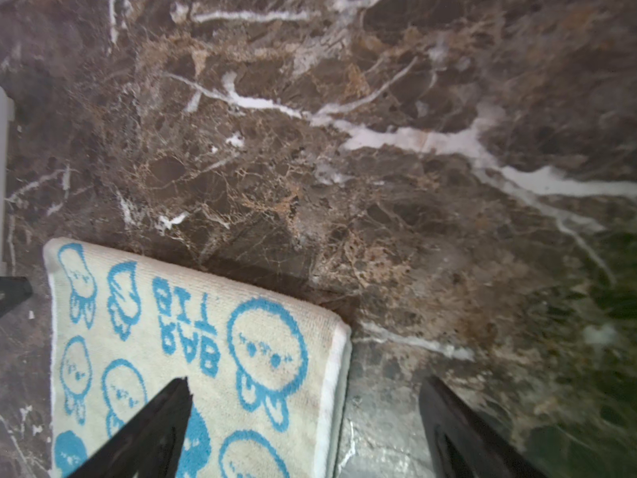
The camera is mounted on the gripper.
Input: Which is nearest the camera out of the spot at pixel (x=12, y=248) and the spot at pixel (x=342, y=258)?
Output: The spot at pixel (x=342, y=258)
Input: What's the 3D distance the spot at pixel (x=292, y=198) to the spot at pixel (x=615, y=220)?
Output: 125 mm
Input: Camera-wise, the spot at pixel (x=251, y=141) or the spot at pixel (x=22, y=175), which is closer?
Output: The spot at pixel (x=251, y=141)
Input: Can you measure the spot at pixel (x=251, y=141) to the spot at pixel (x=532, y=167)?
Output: 129 mm
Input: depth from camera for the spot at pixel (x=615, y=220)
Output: 98 mm
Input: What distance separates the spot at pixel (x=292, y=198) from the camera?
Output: 142 mm
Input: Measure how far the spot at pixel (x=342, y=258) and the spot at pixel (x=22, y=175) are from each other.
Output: 335 mm
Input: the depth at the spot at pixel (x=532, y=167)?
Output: 105 mm
